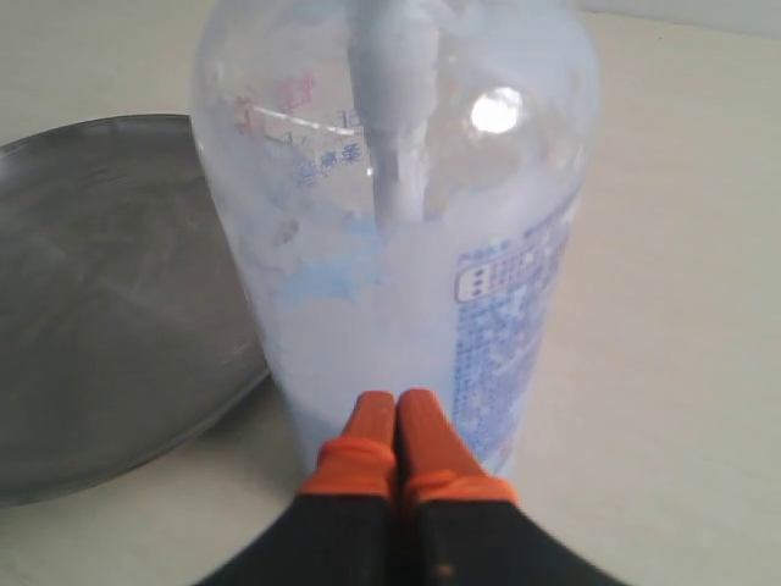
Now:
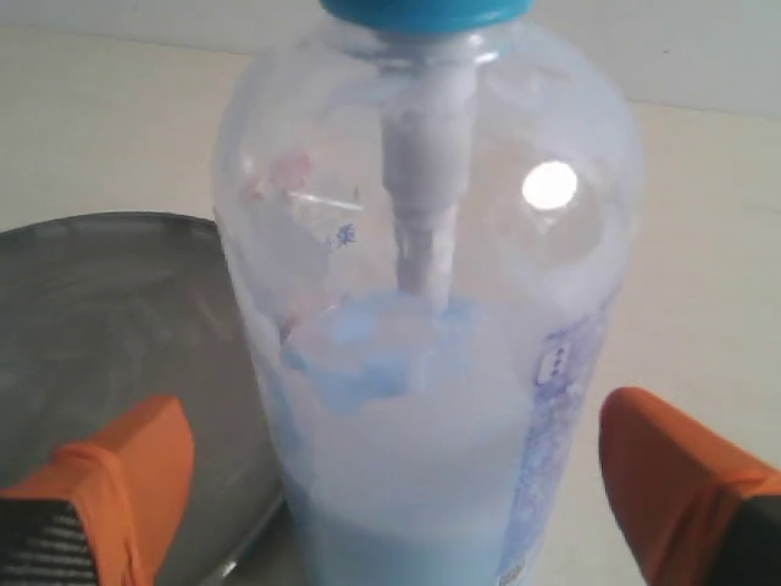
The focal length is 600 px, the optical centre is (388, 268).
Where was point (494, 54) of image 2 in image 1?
out of view
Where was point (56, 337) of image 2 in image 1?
[99, 223]
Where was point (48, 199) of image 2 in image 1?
[96, 100]
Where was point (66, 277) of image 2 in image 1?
[109, 171]
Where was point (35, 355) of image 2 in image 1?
[81, 238]
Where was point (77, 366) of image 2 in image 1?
[115, 249]
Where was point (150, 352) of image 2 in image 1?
[178, 240]
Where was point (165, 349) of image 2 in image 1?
[191, 238]
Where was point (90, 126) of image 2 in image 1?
[137, 31]
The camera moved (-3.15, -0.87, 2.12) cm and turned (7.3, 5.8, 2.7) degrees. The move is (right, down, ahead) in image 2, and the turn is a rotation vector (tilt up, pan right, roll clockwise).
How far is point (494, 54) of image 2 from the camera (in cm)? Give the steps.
Same point in image 1: out of view, so can't triangulate
Depth ~ 51.3 cm
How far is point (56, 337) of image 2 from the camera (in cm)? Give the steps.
Same point in image 1: (99, 223)
Lens distortion: small
Corrected for the turn = (99, 223) rotated by (-7.3, -5.8, -2.7) degrees = (20, 315)
Shift in x = 20 - 56 = -36 px
Pixels from centre = 20 - 388 = -368 px
Depth = (focal length * move right - pixels from centre * move ahead) / shift = (600 * (-3.15) - (-368) * 2.12) / (-36) = (-1890 - (-780.16)) / (-36) = -1109.84 / (-36) = 30.8 cm
